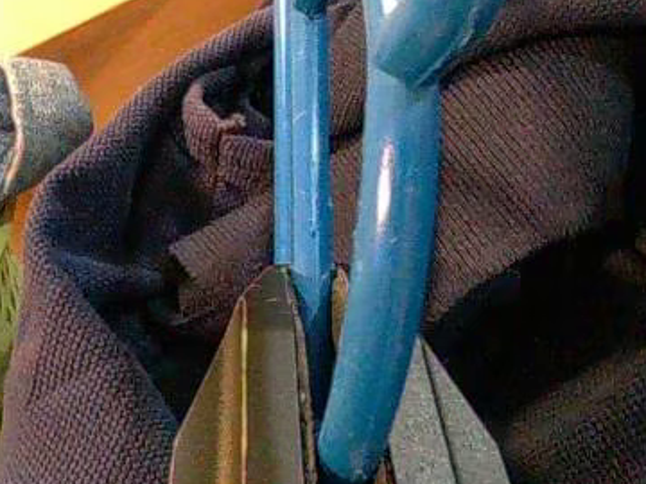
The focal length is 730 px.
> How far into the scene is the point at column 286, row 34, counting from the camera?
112 mm
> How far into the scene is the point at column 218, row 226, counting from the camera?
143 mm
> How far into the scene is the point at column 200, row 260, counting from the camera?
141 mm
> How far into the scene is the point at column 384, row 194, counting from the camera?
61 mm
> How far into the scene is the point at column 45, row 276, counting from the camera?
136 mm
